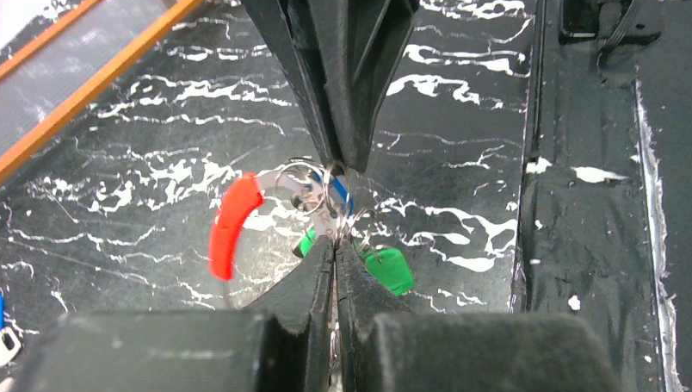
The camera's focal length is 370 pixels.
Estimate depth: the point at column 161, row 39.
The point at column 161, row 39 sits about 17.6 in away.

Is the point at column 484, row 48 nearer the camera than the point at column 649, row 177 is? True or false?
false

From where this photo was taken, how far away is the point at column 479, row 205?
Roughly 9.9 in from the viewpoint.

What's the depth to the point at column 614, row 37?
Roughly 11.6 in.

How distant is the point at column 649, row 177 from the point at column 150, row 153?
roughly 15.5 in

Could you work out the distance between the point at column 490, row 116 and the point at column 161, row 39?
approx 15.5 in

